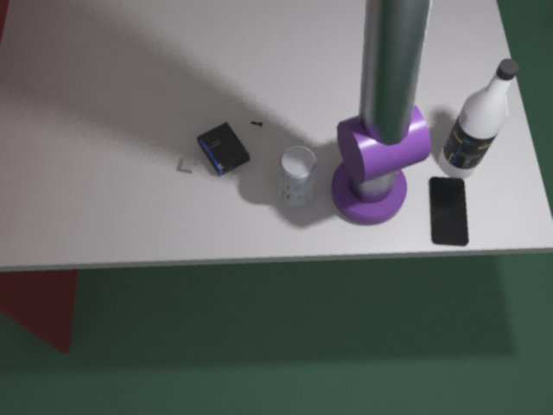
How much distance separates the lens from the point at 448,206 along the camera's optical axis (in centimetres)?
116.4

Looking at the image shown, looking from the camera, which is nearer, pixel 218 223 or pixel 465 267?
pixel 218 223

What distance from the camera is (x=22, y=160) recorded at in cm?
121.9

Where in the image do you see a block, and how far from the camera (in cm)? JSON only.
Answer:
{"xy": [188, 164], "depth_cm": 119.8}

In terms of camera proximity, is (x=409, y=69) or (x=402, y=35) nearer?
(x=402, y=35)

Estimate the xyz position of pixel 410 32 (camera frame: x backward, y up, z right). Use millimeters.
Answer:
(-784, 227, 174)

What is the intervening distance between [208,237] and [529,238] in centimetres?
60.6

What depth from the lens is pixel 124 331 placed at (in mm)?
1758

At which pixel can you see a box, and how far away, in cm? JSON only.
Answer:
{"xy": [223, 149], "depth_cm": 119.9}

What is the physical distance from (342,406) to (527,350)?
0.558 m

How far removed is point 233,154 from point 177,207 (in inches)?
5.99

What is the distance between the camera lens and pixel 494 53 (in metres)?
1.335

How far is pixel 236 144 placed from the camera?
120.4 cm

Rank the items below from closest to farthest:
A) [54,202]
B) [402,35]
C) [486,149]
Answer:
[402,35]
[486,149]
[54,202]

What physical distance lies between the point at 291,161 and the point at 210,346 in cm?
84.7

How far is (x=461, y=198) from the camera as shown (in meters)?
1.171

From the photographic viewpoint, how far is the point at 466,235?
3.731 feet

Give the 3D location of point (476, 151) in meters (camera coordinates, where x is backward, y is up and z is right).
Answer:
(-1.103, 0.102, 0.364)

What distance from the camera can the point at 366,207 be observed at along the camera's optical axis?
113.4 centimetres
